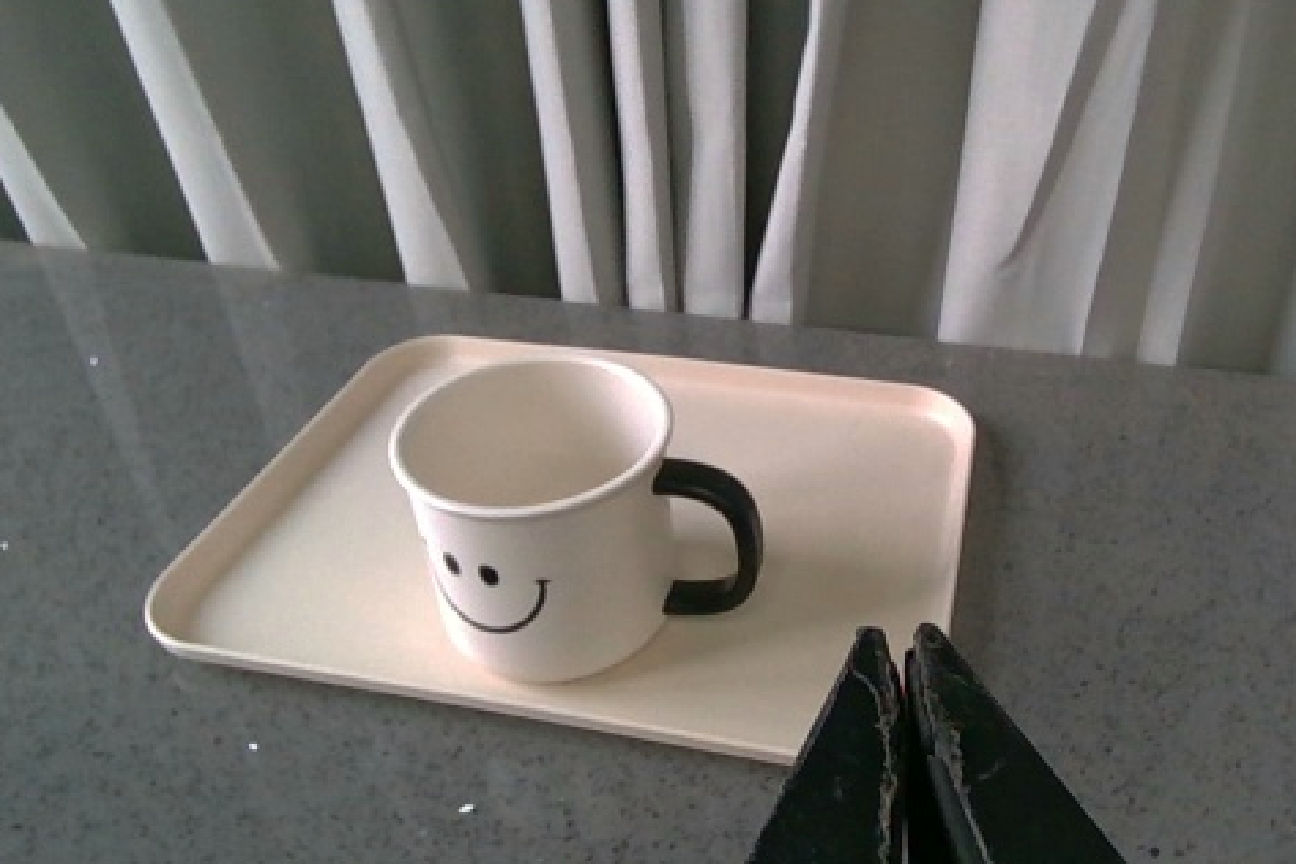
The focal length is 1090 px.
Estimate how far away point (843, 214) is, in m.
0.577
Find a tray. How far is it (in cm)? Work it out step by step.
Location: (304, 581)
Endpoints: (248, 489), (951, 589)
Span in pixels = sqrt((951 - 248)^2 + (589 - 489)^2) = 710 px
True span ≈ 30.6 cm
Distance from the camera = focal length * true span / span in pixels = 1090 * 30.6 / 710 = 47.0 cm
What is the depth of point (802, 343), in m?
0.595
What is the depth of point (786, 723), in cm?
38.0
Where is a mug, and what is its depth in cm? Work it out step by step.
Location: (534, 468)
Endpoints: (532, 359), (628, 653)
Span in pixels = sqrt((628 - 532)^2 + (653 - 359)^2) = 309 px
True span ≈ 11.5 cm
Distance from the camera = focal length * true span / span in pixels = 1090 * 11.5 / 309 = 40.6 cm
